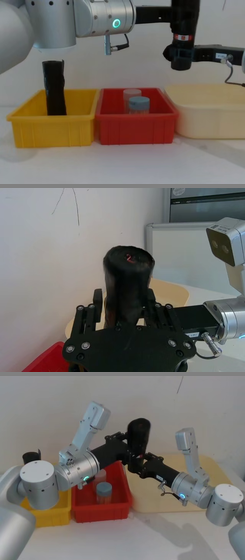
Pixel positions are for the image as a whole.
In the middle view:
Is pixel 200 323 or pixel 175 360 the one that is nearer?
pixel 175 360

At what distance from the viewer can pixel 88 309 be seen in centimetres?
14.9

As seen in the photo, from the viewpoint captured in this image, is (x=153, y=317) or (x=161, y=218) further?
(x=161, y=218)

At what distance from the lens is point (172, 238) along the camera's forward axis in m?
0.746

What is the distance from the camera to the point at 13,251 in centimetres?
29.4

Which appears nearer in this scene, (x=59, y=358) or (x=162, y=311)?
(x=162, y=311)

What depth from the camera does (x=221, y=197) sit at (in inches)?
33.44

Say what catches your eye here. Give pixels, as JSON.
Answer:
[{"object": "bag", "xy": [127, 284]}]

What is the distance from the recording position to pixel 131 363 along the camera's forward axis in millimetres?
91

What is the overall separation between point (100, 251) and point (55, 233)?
176mm

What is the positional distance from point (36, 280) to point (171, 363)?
1.136 feet

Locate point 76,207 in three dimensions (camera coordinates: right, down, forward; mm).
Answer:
(-119, -194, 395)

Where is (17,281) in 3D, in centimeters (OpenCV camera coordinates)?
(-21.9, 0.2, 31.3)

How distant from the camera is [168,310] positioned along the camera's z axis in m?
0.147

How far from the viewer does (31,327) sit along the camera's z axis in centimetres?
35.8

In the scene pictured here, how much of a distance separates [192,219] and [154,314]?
991 millimetres

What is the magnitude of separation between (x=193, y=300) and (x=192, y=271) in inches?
9.11

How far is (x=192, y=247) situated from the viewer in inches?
28.79
